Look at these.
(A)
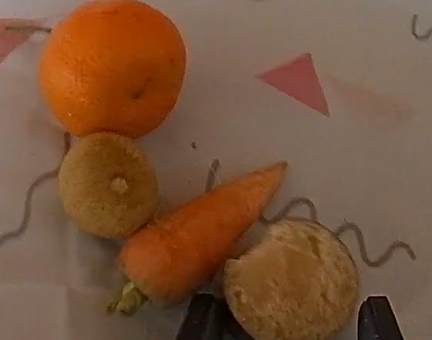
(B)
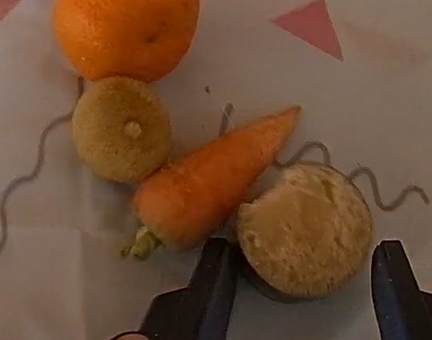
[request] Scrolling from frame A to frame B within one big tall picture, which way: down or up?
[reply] down
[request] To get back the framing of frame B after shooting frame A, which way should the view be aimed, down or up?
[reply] down
